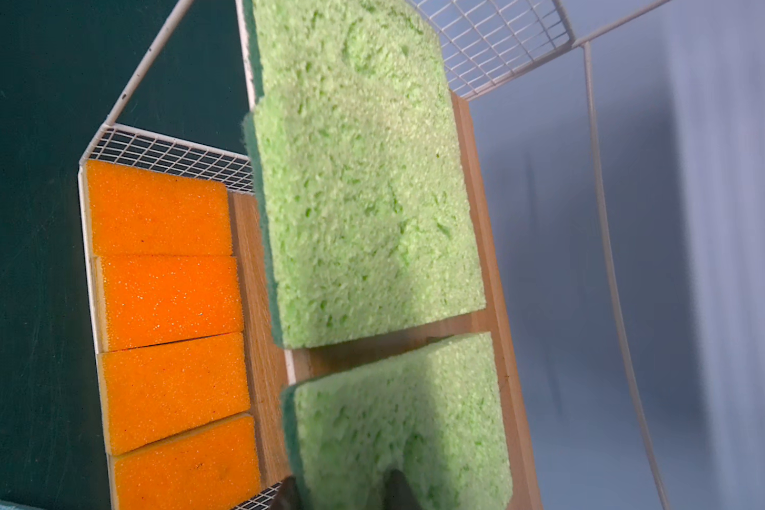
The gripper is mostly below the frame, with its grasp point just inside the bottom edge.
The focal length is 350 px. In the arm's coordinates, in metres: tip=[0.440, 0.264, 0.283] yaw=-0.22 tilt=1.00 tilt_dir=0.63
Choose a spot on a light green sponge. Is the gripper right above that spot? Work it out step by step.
Light green sponge: pixel (403, 437)
Spot straight below the gripper: (331, 493)
Gap right in the image ≈ 0.022 m
Gap up in the image ≈ 0.011 m
Image right, in the arm's axes = (cos(yaw), sin(yaw)) = (cos(-0.22), sin(-0.22)) = (0.976, -0.218)
Image up, in the arm's axes = (-sin(yaw), cos(yaw)) = (0.218, 0.976)
Move = gap right * image right + gap up * image up = 0.022 * (0.976, -0.218) + 0.011 * (0.218, 0.976) = (0.024, 0.006) m
Goal = tip + move = (0.440, 0.264) + (0.024, 0.006) = (0.464, 0.270) m
Distance to move = sqrt(0.024^2 + 0.006^2) = 0.025 m
Lined up (within 0.02 m)? 0.025 >= 0.02, so no
